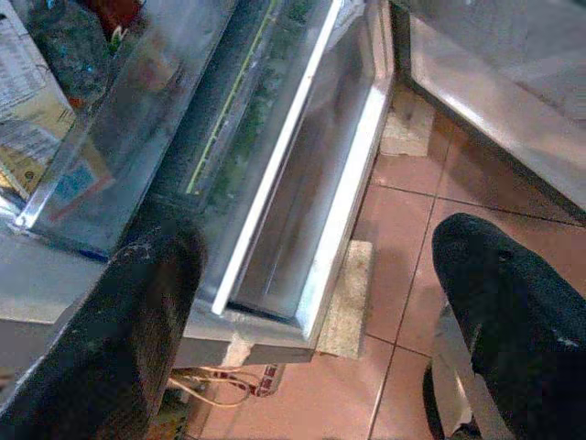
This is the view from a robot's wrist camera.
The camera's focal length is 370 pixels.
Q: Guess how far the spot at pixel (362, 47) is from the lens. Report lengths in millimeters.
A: 556 millimeters
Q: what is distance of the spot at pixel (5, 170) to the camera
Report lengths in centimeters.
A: 28.3 centimeters
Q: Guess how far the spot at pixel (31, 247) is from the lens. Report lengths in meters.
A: 0.279 meters
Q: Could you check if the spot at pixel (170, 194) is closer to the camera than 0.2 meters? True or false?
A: False
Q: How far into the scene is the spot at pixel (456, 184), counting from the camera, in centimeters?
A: 72.7 centimeters
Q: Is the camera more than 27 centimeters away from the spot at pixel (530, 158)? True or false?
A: True
